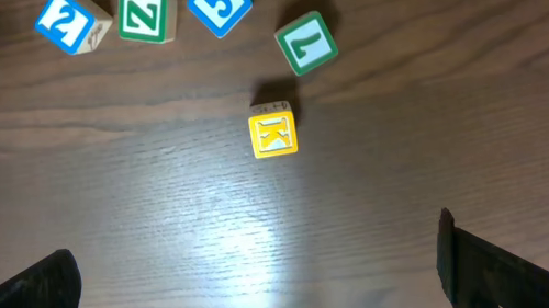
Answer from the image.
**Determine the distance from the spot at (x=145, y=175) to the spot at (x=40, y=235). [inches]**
It comes to 4.5 in.

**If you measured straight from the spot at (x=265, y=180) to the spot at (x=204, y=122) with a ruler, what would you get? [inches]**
My estimate is 2.6 in.

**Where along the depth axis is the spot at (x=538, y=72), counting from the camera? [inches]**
I'd estimate 10.6 in.

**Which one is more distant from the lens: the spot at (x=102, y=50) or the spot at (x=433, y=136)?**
The spot at (x=433, y=136), it's more distant.

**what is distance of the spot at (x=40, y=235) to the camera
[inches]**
The depth is 11.7 in.

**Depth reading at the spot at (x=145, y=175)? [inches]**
Around 11.1 in.

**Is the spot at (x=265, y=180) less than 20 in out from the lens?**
Yes

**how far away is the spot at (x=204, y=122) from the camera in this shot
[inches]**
The spot at (x=204, y=122) sits about 10.6 in away.

